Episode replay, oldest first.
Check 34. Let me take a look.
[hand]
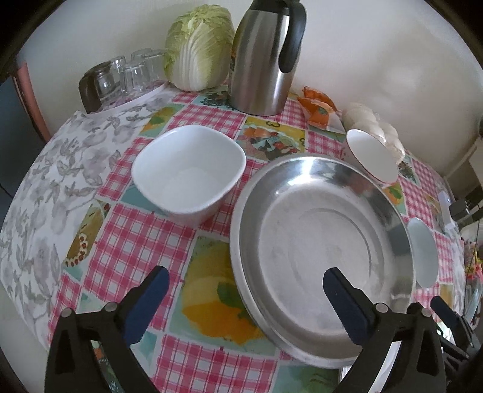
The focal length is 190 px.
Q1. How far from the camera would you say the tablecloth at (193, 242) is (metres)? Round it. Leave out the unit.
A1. 0.20

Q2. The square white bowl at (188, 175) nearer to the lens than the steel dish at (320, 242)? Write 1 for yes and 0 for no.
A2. 0

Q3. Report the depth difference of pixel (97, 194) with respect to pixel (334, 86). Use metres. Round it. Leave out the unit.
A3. -0.17

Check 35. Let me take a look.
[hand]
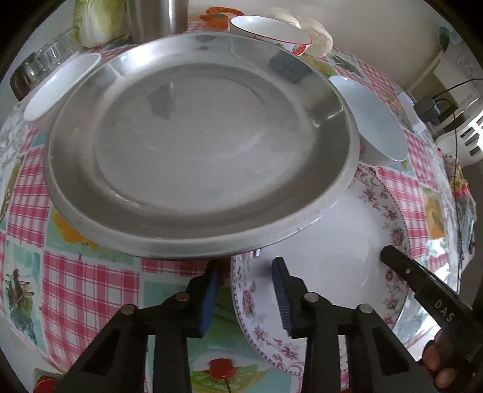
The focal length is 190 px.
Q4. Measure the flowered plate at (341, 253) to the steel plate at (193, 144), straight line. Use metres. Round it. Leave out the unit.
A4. 0.15

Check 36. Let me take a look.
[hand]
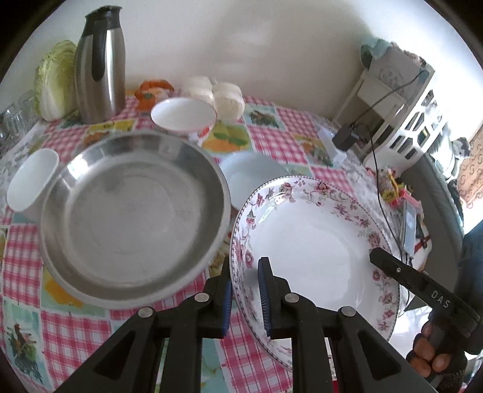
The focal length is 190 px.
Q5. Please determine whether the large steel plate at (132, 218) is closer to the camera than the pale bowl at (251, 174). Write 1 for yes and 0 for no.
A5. 1

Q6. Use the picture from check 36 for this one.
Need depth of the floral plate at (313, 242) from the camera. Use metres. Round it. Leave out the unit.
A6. 0.17

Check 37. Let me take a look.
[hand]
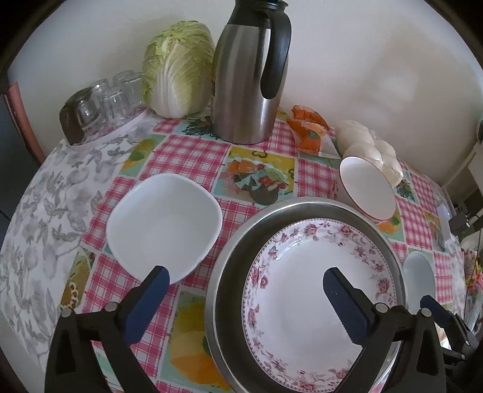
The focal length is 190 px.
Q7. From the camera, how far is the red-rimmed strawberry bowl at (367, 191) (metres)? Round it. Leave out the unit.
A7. 0.26

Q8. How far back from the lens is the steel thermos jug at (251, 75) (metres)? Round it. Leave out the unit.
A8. 0.22

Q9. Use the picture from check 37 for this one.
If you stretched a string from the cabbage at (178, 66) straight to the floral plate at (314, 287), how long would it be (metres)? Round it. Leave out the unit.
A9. 0.38

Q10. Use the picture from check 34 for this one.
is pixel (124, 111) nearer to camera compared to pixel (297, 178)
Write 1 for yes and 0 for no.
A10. 0

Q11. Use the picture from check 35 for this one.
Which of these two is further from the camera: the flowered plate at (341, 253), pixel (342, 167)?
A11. flowered plate at (341, 253)

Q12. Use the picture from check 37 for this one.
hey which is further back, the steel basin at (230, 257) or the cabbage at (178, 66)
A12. cabbage

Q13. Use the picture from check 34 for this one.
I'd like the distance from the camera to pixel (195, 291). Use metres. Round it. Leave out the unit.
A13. 0.18

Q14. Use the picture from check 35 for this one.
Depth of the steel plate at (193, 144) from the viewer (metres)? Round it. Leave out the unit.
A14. 0.12

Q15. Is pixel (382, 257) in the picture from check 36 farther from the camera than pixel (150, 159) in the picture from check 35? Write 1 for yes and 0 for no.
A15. 1

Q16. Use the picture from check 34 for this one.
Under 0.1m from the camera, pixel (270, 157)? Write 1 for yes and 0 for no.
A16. 0

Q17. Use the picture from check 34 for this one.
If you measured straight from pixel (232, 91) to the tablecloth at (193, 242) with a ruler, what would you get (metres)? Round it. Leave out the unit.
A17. 0.29

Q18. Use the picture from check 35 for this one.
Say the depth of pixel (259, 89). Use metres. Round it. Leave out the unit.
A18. 0.15

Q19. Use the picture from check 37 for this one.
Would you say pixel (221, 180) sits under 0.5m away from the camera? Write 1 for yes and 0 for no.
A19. 1

